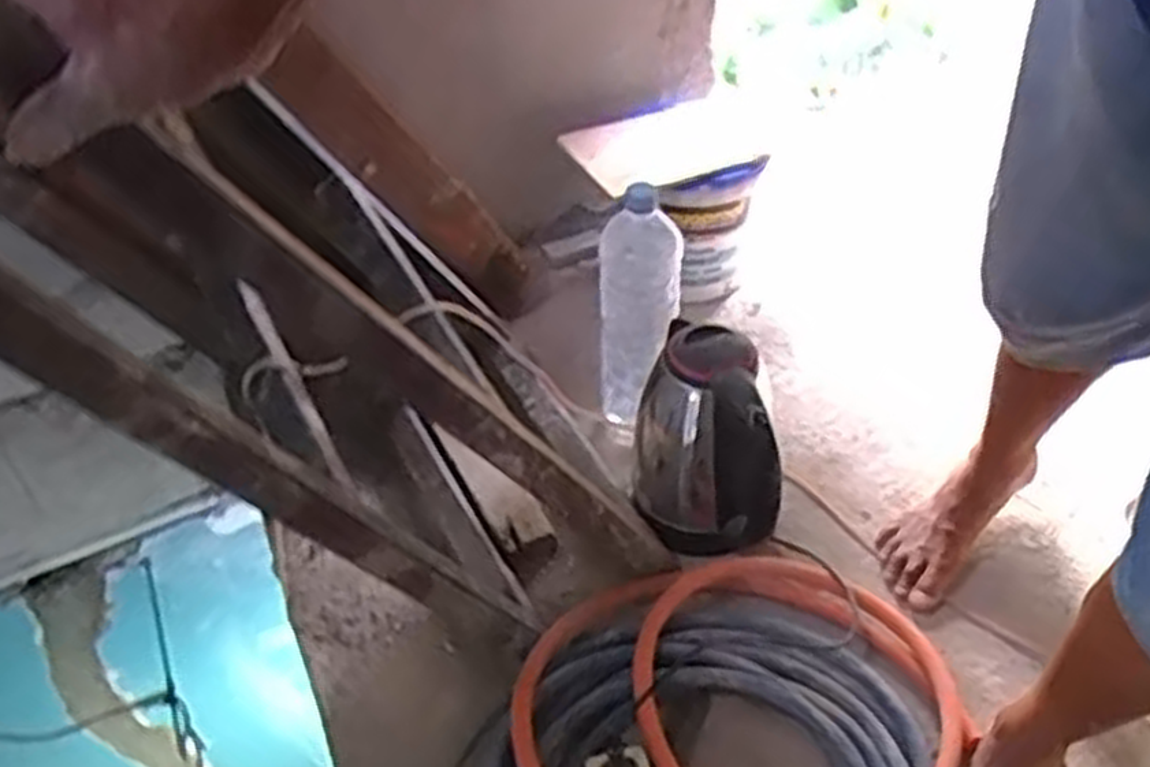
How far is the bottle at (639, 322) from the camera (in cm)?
119.1
